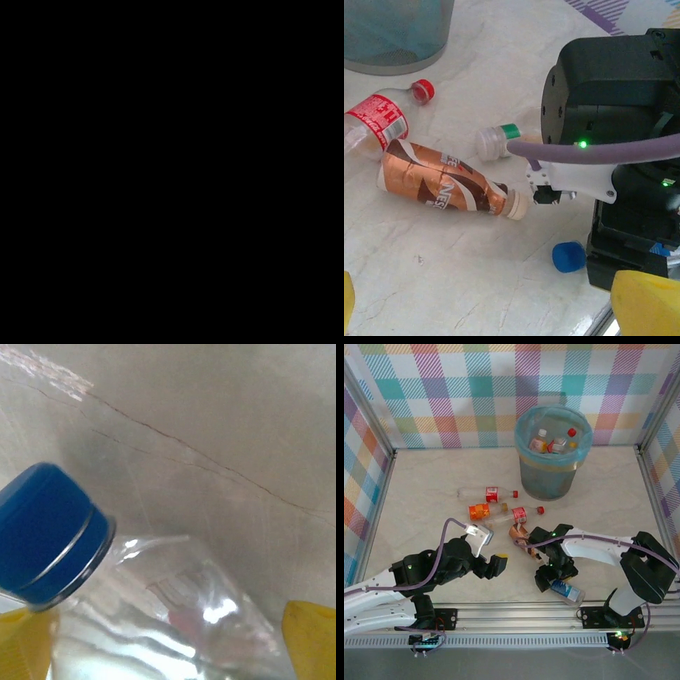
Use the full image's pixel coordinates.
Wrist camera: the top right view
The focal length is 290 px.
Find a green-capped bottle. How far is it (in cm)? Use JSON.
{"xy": [495, 141], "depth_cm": 34.9}
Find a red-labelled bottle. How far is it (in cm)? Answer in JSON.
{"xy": [359, 140], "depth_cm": 30.3}
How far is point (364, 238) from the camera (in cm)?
29.9
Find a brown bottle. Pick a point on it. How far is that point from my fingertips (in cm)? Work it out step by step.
Where the fingertips would meet: pixel (482, 287), depth ≈ 9.3 cm
Brown bottle: pixel (444, 187), depth ≈ 28.8 cm
Ahead = object depth − fingertip depth = 28.8 − 9.3 = 19.5 cm
Right of the fingertips ≈ -3.6 cm
Down from the fingertips ≈ -2.5 cm
Total distance = √(ahead² + right² + down²) = √(19.5² + (-3.6)² + (-2.5)²) = 20.0 cm
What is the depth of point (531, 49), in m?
0.53
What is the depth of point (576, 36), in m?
0.58
